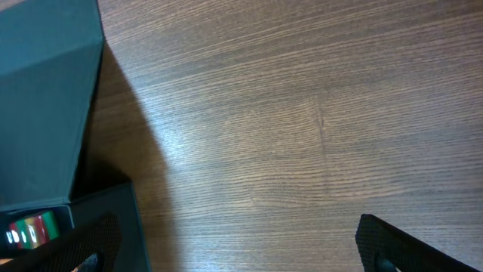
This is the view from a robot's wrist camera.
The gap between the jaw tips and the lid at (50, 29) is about 0.344 meters.
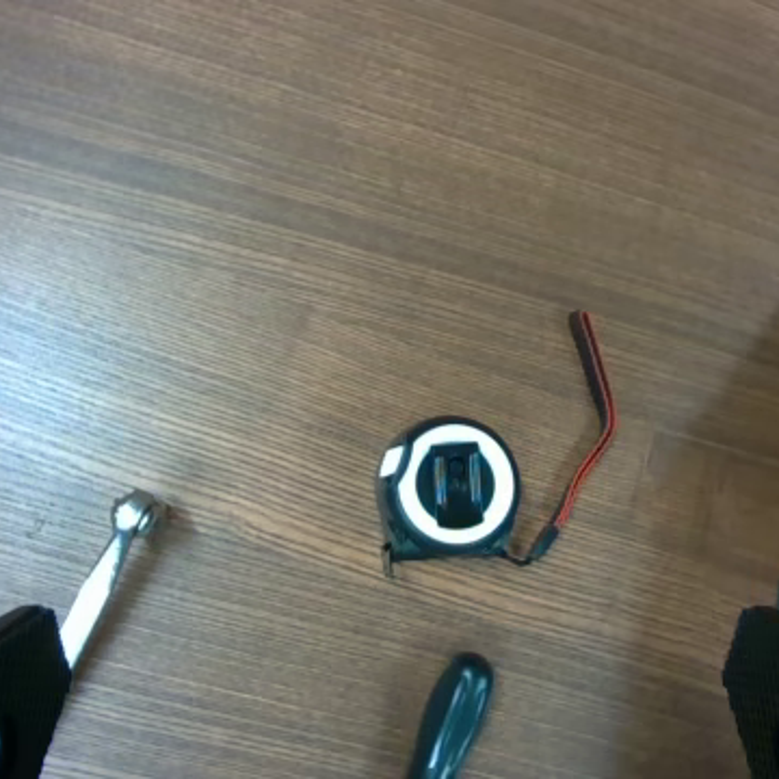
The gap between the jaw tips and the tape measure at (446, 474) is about 0.168 meters.
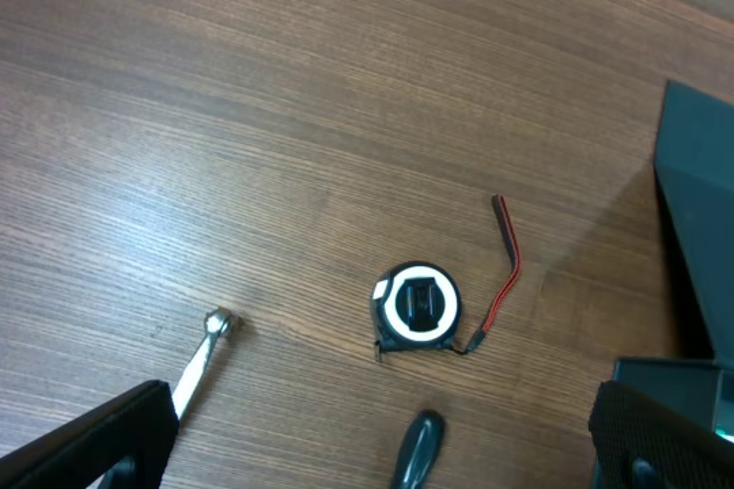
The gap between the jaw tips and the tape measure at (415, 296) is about 0.168 meters.
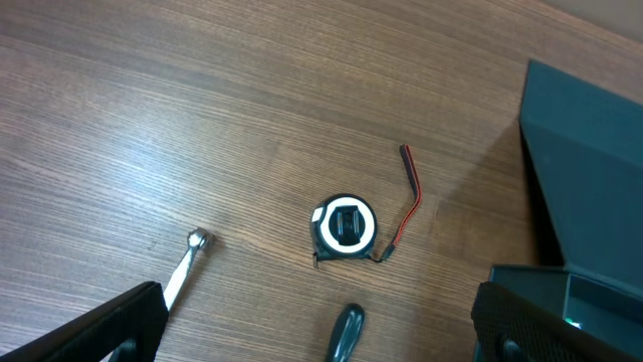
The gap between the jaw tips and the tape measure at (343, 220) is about 0.167 meters.
